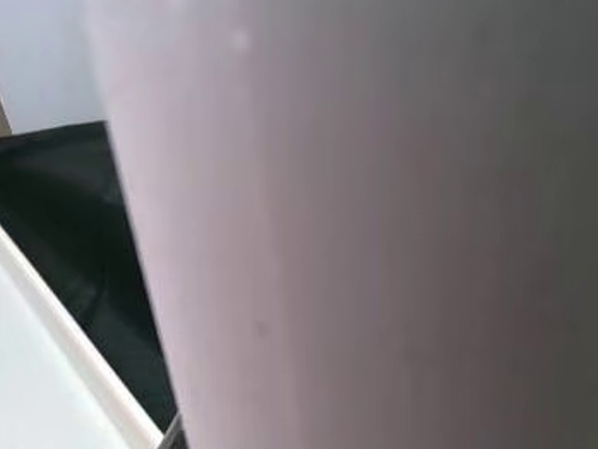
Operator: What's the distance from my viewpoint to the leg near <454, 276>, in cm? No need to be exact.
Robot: About 4 cm from the camera.
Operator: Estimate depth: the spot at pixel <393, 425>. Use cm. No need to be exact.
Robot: Approximately 5 cm.
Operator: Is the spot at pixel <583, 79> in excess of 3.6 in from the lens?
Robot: No.
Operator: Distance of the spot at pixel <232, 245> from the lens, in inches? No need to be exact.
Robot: Estimated at 2 in.
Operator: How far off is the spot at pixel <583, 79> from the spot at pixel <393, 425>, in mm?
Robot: Best guess: 27 mm.
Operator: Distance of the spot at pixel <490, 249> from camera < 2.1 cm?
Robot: No.
